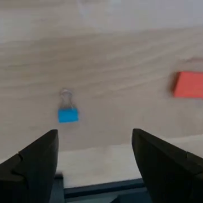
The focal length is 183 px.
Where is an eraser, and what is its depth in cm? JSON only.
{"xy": [202, 86], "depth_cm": 14.0}
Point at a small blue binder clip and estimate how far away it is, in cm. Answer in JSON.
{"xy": [68, 114], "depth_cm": 13.8}
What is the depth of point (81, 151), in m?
0.16
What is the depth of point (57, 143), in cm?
10.1
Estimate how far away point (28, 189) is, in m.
0.06
